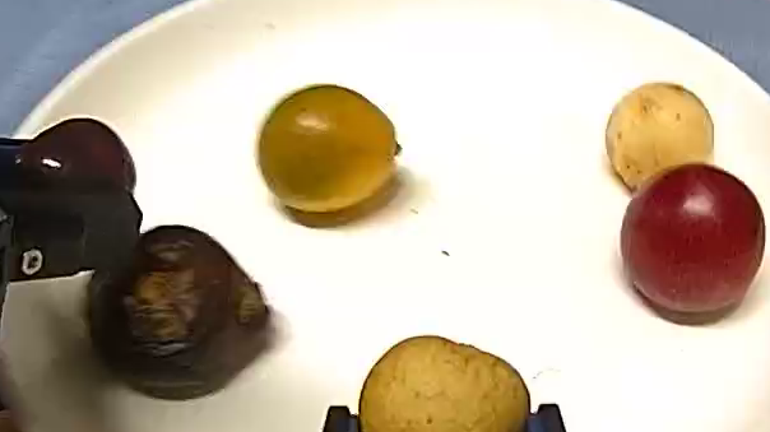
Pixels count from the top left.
- Which direction, left or right, must x grow across the image so that the dark brown wrinkled fruit at pixel (179,316) gets a larger x than the red apple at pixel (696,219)?
- Left.
- If rows were numbered upward starting from the bottom edge, which of the small yellow fruit at pixel (661,128) or the red apple would be in a higher-numbered row?
- The small yellow fruit.
- A vertical line starts at the photo's centre and slides sideways. To cross the small yellow fruit at pixel (661,128) before reaching a side edge, which way should it slide, right or left?
- Right.
- A guess about which side of the dark brown wrinkled fruit at pixel (179,316) the red apple is on turned out incorrect. Which side was guessed, left or right?
- Left.
- After rotating the image 180 degrees, would the dark brown wrinkled fruit at pixel (179,316) be shown lower than the small yellow fruit at pixel (661,128)?
- No.
